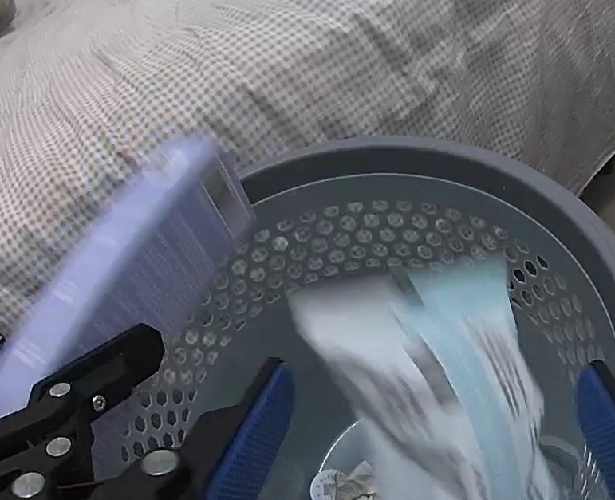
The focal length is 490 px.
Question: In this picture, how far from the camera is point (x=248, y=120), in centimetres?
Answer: 32 centimetres

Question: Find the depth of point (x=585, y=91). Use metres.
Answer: 0.49 metres

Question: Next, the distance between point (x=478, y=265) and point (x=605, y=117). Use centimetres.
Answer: 45 centimetres

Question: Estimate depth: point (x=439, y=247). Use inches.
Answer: 11 inches

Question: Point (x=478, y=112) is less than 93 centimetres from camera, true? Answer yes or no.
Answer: yes

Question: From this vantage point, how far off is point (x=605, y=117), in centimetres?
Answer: 54 centimetres

